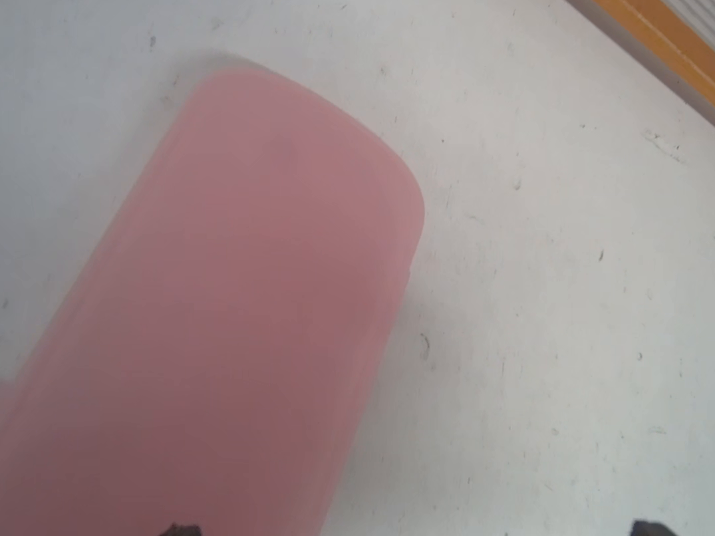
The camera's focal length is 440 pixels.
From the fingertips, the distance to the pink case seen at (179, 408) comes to 6.3 cm.
